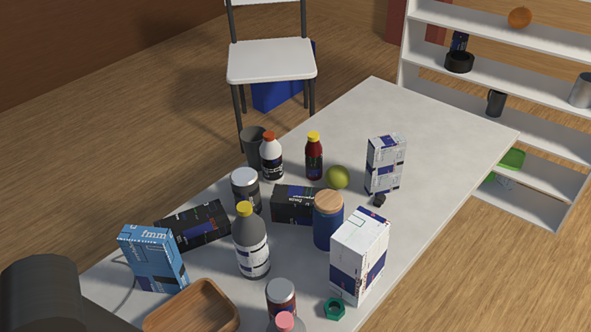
For this image, determine the depth of the box seen at column 197, row 225. [centimeters] Round it. Reply in plain English.
Answer:
98 cm, roughly.
How much further from the camera does the plug seen at column 379, row 200 appear to be than the bottle seen at column 250, row 243, in centimeters? Round it. Reply in plain English.
Answer:
Roughly 23 cm.
What's the distance from my viewpoint to the point at column 540, row 207, in centimeters? Round it. Reply in plain English.
Answer:
About 190 cm.
Find the depth of the point at column 360, row 286. [centimeters] Round it. Reply in plain English.
Answer:
It's about 80 cm away.
What's the camera's distance to the point at column 383, row 228, in centimeters? Round it. Reply in plain English.
Answer:
Close to 78 cm.
depth of the point at column 398, row 224
[centimeters] Round it. Reply in plain English.
Answer:
It's about 101 cm away.
